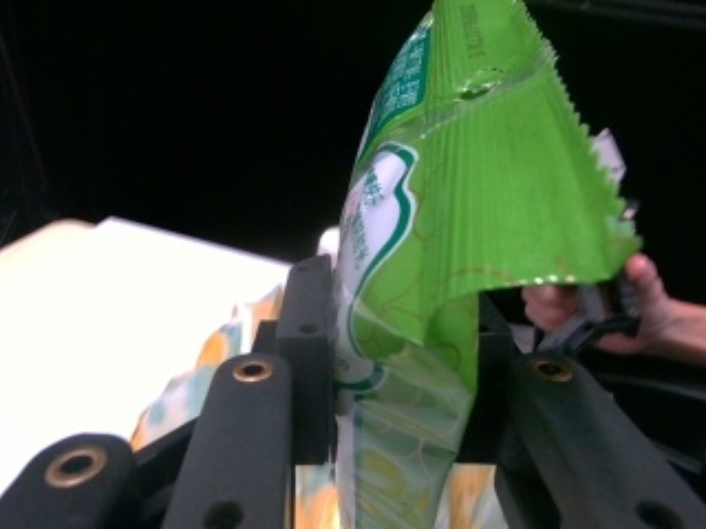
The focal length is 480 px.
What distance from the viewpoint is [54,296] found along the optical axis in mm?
459

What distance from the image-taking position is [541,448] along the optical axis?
6.3 centimetres

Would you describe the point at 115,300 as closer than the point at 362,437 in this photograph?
No

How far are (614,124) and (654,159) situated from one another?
5.01 inches

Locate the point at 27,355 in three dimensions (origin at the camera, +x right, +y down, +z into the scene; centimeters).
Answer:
(-27.6, 7.8, 38.8)

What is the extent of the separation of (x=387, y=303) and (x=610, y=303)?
0.31m

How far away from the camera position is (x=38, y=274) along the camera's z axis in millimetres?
484

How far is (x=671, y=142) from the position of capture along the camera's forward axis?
3.640 feet

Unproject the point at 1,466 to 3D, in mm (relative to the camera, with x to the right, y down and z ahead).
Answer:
(-236, 135, 305)

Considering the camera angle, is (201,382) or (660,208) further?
(660,208)

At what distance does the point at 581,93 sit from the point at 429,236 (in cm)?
121.1

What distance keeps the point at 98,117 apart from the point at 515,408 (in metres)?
1.53

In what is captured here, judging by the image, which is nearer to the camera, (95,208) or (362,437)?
(362,437)

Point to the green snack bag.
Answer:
[433,254]

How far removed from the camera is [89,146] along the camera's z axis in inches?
54.16

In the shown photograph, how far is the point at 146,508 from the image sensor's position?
0.197ft

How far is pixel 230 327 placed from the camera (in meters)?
0.31

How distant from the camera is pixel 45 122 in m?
1.28
